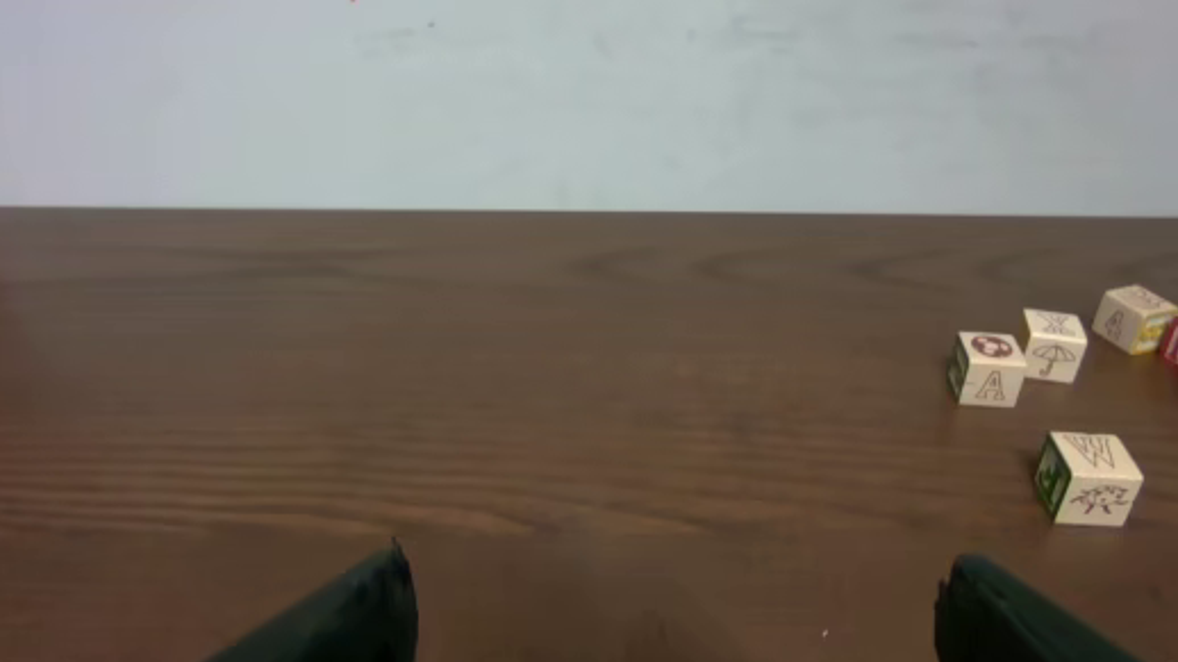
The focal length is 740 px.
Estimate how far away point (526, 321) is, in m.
0.465
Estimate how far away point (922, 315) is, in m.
0.485
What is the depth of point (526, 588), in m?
0.294
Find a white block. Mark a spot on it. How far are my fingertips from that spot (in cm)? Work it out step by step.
Where the fingertips would meet: pixel (671, 590), depth ≈ 9.5 cm
White block: pixel (1054, 328), depth ≈ 41.7 cm
Forward = object depth - fingertip depth = 41.7 - 9.5 = 32.2 cm
Right of the fingertips ≈ 21.4 cm
Down from the fingertips ≈ -3.4 cm
Straight-line distance = sqrt(forward^2 + right^2 + down^2) = sqrt(32.2^2 + 21.4^2 + (-3.4)^2) = 38.8 cm
